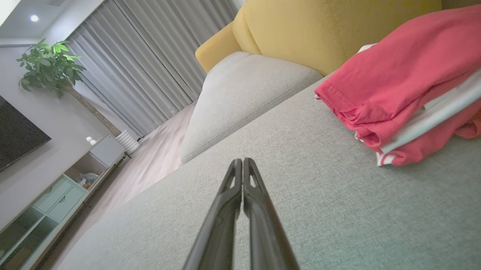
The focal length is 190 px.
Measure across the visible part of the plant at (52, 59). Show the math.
True size: about 65.0 cm
Edges: (45, 89), (56, 43)
Apparent size = sqrt((56 - 45)^2 + (89 - 43)^2) = 47 px
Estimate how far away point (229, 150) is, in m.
0.351
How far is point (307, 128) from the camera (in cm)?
26.3
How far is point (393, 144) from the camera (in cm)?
14.9
